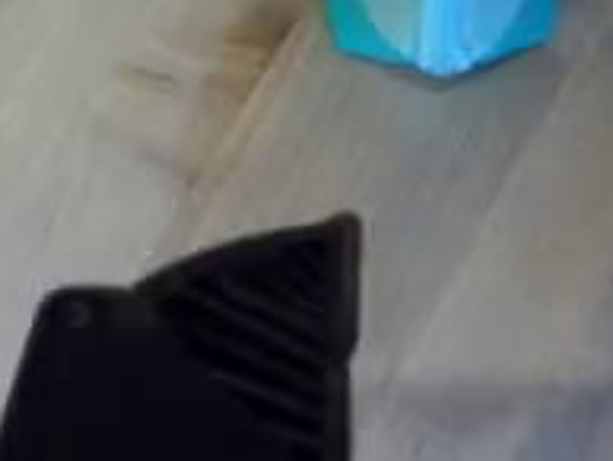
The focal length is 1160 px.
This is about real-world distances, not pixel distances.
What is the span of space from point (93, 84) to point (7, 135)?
0.111 ft

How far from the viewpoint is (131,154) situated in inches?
15.74

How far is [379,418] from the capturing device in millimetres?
380

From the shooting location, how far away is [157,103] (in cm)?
40.3

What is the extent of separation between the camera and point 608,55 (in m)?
0.399

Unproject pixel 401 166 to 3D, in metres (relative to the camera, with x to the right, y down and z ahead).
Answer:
(0.033, -0.022, 0.395)

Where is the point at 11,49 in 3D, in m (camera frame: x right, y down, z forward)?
(-0.103, -0.064, 0.408)

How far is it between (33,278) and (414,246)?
0.128 m

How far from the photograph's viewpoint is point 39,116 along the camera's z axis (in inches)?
15.89

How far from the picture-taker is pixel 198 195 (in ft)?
1.300

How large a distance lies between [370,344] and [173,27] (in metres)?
0.131

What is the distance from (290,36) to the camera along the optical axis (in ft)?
1.328

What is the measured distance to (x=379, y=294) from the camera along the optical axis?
38.7 centimetres

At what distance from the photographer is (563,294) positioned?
0.385 m

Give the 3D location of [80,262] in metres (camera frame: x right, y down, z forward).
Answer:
(-0.075, 0.010, 0.394)
